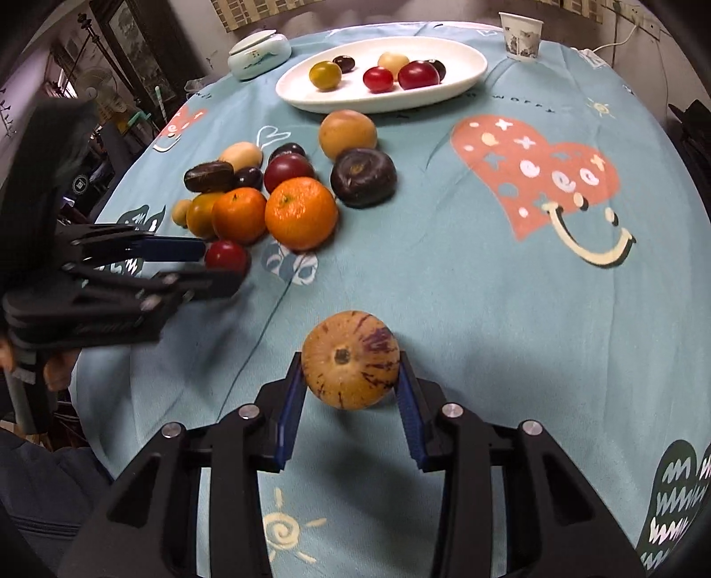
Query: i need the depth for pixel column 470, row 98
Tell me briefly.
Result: It's 21.1 cm away.
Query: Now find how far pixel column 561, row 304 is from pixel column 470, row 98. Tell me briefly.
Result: 22.6 cm or so.
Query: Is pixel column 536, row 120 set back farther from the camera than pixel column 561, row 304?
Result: Yes
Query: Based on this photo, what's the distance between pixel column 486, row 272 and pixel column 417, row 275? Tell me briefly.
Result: The distance is about 4.0 cm.
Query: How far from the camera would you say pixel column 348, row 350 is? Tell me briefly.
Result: It's 10.0 cm away.
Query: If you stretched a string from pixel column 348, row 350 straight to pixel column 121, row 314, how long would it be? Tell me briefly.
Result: 9.1 cm
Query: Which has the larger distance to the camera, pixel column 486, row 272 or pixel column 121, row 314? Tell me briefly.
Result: Pixel column 486, row 272 lies farther out.
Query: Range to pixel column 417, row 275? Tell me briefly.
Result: Roughly 15.1 cm.
